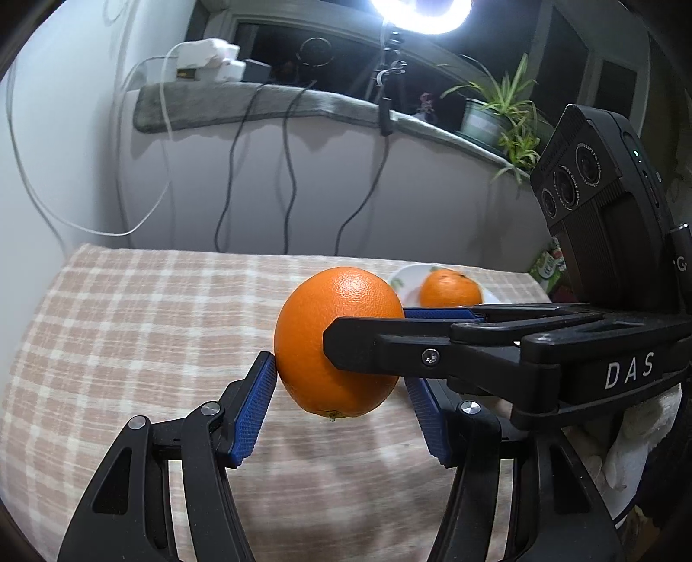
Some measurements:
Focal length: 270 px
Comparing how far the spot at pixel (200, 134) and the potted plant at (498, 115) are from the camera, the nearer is the spot at pixel (200, 134).
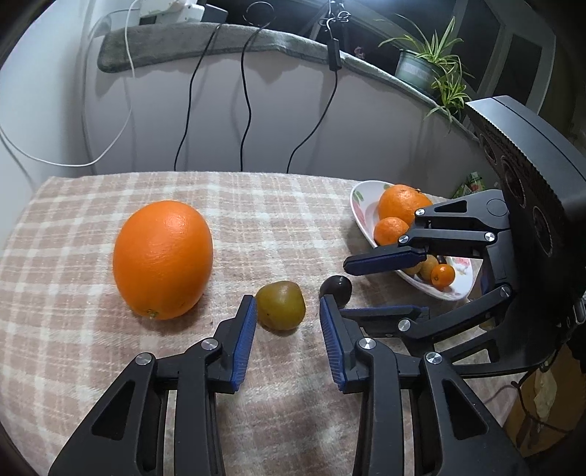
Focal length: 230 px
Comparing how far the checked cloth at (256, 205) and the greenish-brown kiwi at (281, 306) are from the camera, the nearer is the greenish-brown kiwi.
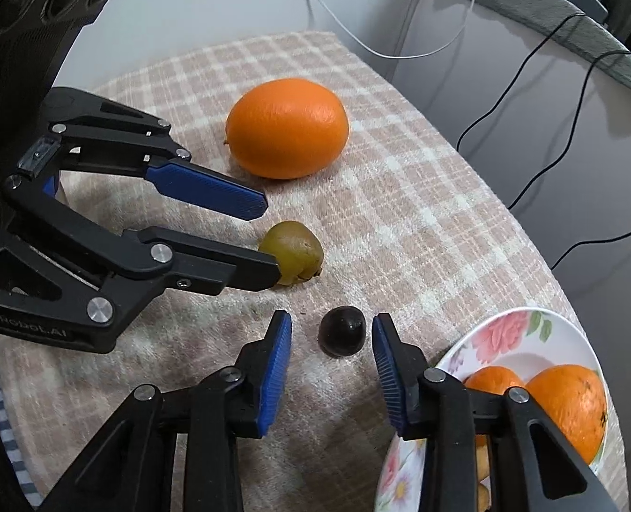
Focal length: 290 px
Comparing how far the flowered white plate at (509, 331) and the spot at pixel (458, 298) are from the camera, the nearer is the flowered white plate at (509, 331).
